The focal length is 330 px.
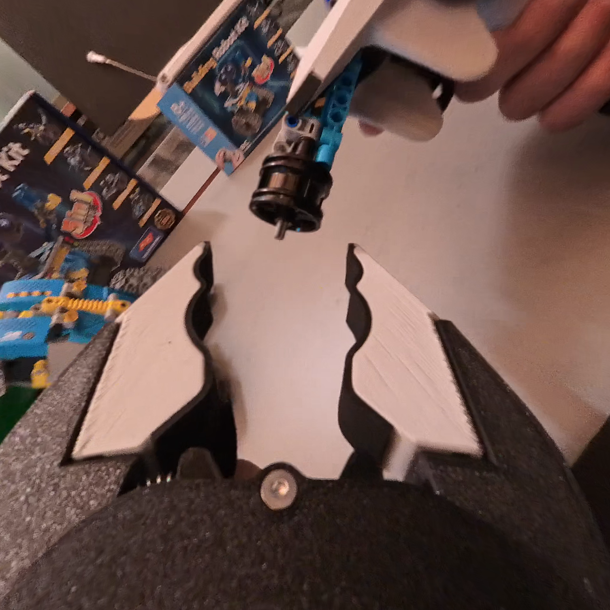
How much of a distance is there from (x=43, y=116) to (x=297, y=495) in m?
0.471

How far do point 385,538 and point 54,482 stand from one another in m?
0.055

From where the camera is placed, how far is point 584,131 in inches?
7.96

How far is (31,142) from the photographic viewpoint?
33.2 centimetres

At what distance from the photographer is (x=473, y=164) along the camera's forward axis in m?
0.236

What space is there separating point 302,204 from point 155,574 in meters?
0.103

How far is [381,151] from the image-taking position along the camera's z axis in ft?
0.974

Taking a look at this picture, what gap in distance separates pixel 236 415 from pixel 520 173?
261 millimetres

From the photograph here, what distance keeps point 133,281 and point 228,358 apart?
119 mm

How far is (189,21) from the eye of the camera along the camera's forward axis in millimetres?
363

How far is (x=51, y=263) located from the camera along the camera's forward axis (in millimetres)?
397

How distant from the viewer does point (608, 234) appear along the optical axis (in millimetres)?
174

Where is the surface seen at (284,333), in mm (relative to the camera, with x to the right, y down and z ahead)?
(-18, 21, 267)

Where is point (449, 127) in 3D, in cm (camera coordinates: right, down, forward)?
(11.6, -14.7, 26.4)

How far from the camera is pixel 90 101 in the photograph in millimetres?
376

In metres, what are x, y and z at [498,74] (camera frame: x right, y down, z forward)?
(0.085, -0.104, 0.144)

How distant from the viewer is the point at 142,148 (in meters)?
3.491

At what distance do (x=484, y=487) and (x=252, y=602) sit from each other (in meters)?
0.041
